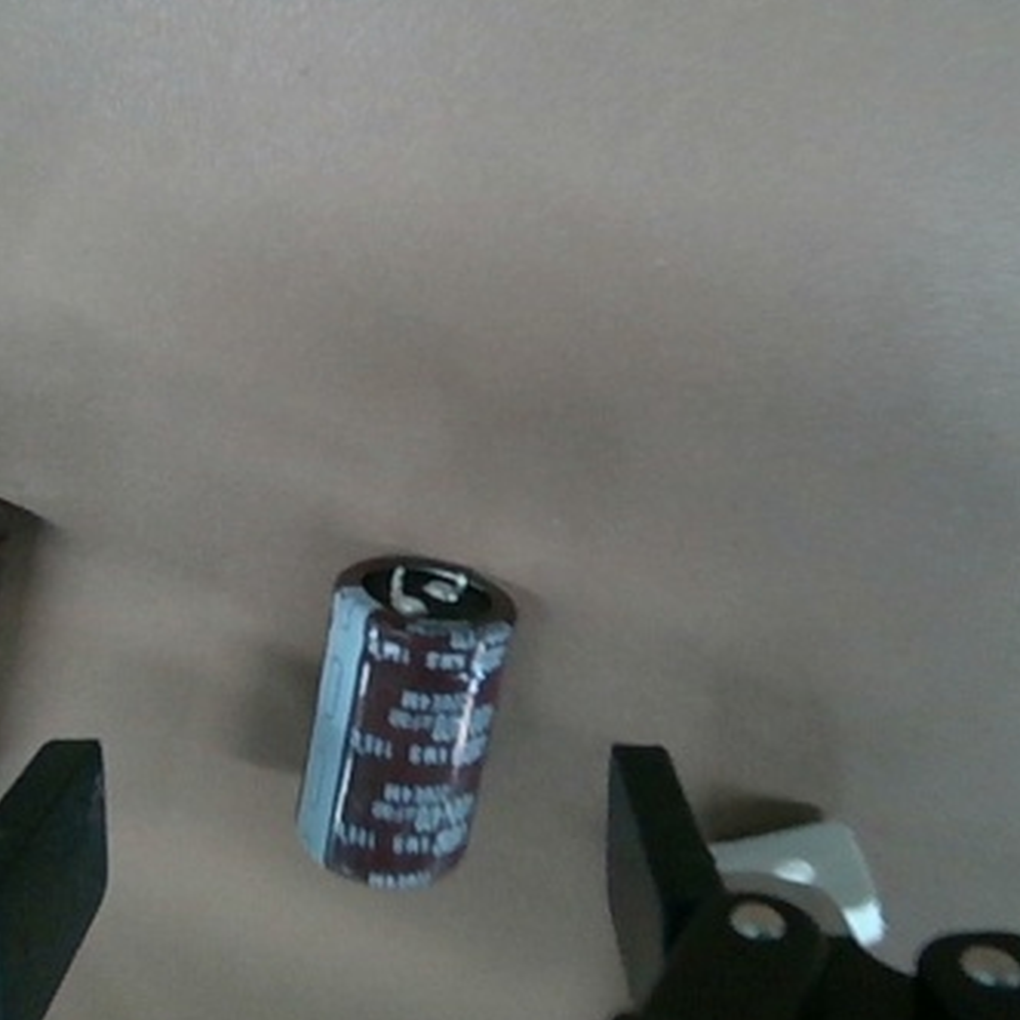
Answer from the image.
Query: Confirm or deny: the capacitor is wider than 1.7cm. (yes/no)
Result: yes
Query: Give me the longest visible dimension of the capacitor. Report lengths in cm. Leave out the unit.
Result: 5.4
